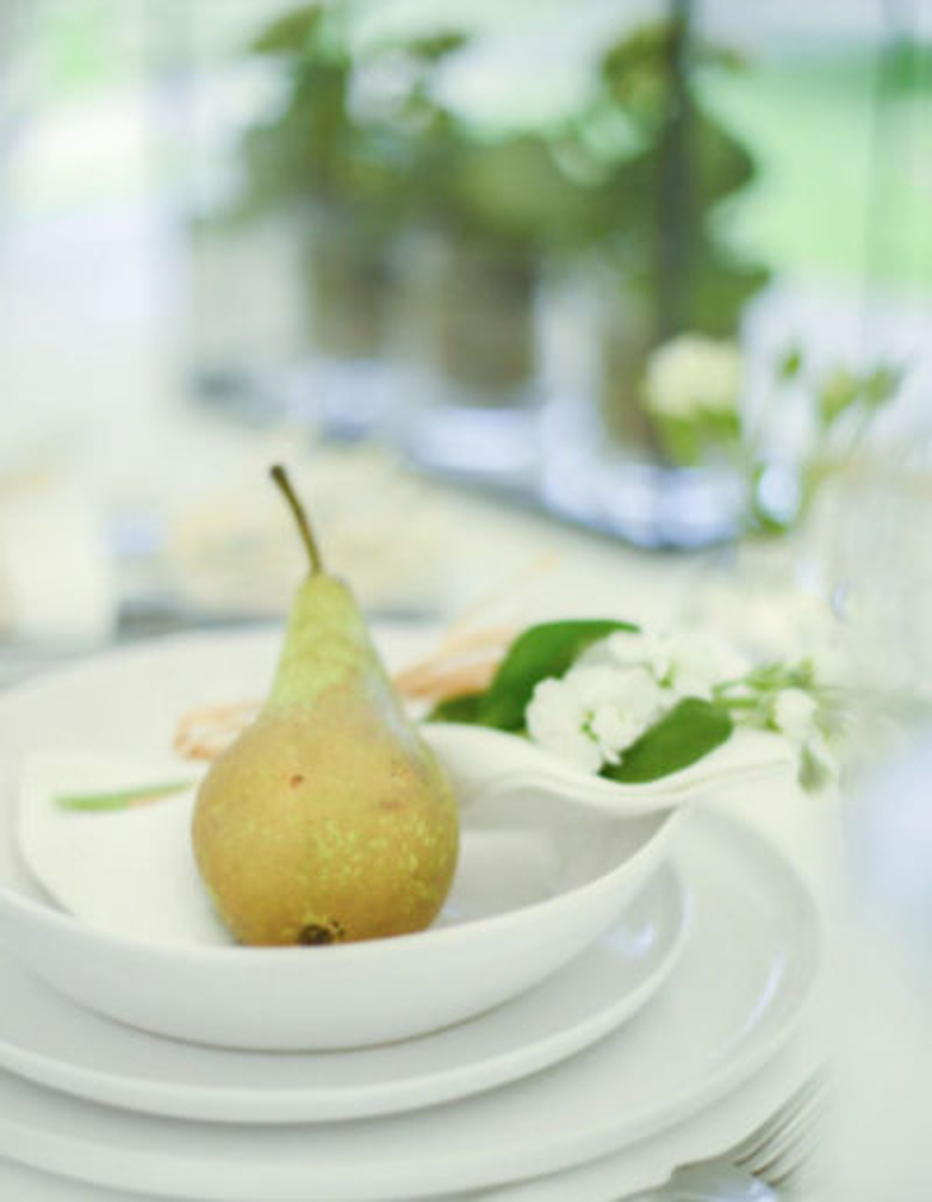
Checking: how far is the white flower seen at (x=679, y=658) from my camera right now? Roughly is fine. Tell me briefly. 0.67 meters from the camera.
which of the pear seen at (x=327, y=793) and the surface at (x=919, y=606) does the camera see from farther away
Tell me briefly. Probably the surface at (x=919, y=606).
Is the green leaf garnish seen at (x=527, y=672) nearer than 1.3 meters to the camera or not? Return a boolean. true
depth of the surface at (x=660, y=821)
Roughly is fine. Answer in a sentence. Its depth is about 0.65 meters.
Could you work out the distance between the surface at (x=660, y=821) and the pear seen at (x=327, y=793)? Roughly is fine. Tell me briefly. Close to 0.10 meters.
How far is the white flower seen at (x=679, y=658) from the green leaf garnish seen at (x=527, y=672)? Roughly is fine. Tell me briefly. Looks like 0.05 meters.
